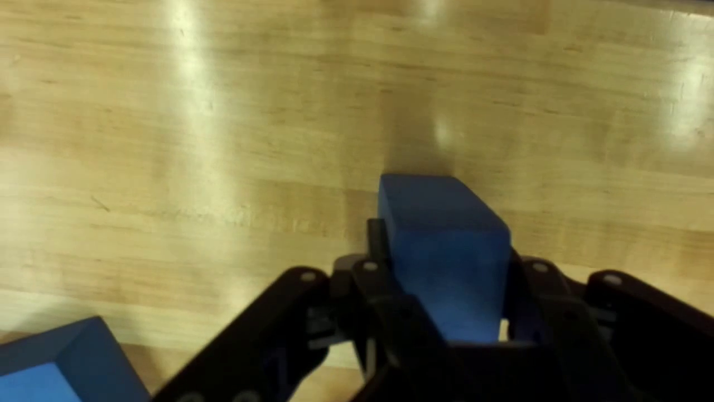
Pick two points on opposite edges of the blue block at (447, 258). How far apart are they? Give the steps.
True size: about 3.8 cm
Edge pixels: (391, 256), (508, 261)
Size in the image = sqrt((508 - 391)^2 + (261 - 256)^2) = 117 px
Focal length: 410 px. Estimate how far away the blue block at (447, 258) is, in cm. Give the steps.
Distance from the camera = focal length * true size / size in the image = 410 * 3.8 / 117 = 13.3 cm
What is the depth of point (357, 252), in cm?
21.3
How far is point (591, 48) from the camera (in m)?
0.180
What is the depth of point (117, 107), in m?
0.191
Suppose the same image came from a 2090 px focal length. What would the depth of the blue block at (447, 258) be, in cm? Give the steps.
Distance from the camera = focal length * true size / size in the image = 2090 * 3.8 / 117 = 67.9 cm
